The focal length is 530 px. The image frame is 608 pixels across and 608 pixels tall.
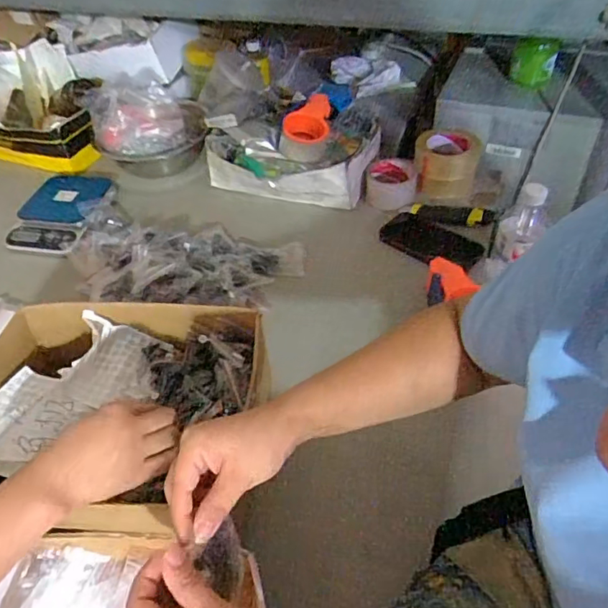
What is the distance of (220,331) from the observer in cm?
66.8

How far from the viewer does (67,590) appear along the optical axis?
20.65 inches

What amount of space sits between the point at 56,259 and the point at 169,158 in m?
0.347

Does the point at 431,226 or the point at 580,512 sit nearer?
the point at 580,512

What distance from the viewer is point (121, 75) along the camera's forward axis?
1.263 metres

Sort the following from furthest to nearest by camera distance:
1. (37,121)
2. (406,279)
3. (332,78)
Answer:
(332,78), (37,121), (406,279)

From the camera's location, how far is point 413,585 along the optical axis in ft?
1.551

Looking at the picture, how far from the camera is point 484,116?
3.577 feet

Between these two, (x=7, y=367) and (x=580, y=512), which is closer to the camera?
(x=580, y=512)

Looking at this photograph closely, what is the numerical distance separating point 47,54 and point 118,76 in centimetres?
16.4

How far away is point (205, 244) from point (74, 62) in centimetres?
68.5

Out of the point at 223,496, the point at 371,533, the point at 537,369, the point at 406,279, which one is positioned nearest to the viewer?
the point at 537,369

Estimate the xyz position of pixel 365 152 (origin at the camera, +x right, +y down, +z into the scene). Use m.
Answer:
(0.111, -0.274, 0.952)

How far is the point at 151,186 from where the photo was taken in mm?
1099

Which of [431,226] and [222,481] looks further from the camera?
[431,226]

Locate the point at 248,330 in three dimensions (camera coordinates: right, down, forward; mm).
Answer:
(-71, 33, 664)

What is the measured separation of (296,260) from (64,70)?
0.840m

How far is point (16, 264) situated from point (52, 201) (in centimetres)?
14.3

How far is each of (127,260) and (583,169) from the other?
3.100 feet

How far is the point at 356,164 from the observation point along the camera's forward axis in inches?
37.12

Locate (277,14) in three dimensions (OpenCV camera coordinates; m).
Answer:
(-0.050, -0.551, 0.996)

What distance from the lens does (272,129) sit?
0.996 meters

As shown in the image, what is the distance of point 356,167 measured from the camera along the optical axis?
0.939 m
